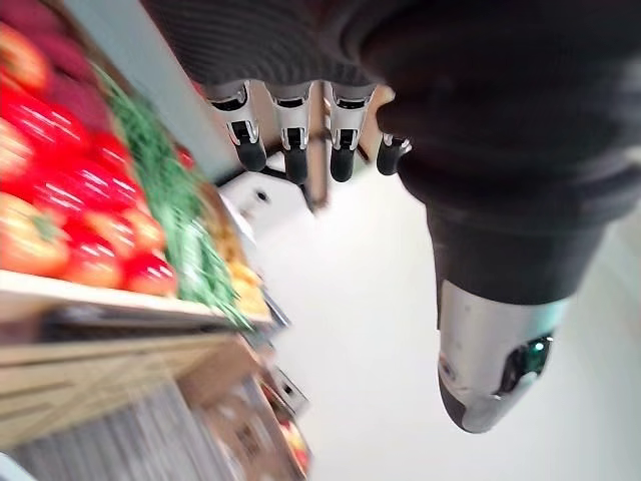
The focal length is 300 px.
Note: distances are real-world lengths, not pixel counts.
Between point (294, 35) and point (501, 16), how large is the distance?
44 mm

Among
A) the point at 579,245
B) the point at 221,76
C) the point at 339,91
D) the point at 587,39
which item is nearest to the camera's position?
the point at 587,39

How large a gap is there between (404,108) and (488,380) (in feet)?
0.278

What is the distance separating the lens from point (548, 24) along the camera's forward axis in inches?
1.59

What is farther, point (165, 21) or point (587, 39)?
point (165, 21)

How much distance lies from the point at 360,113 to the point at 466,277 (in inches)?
3.74

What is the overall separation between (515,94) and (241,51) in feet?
0.205

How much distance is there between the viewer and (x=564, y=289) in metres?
0.073

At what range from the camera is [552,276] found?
69 mm

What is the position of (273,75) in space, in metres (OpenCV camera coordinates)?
(-0.015, -0.047, 0.083)

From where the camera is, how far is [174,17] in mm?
68

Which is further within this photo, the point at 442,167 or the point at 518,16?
the point at 442,167

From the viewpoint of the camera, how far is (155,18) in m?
0.068

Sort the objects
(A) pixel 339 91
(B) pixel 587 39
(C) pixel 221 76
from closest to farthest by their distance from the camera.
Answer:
1. (B) pixel 587 39
2. (C) pixel 221 76
3. (A) pixel 339 91

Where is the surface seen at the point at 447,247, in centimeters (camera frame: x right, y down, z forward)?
(3.0, -0.1, 7.8)

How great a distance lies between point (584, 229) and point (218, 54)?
92 mm

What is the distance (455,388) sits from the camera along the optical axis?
0.106 m

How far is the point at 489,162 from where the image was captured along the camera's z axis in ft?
0.188

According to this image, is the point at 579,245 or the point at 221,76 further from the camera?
the point at 221,76

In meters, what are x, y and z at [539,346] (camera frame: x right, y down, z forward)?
(0.058, 0.027, 0.084)

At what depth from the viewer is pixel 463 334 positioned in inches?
3.54

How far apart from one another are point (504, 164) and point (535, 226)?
1.5 centimetres

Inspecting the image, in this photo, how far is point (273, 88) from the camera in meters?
0.126
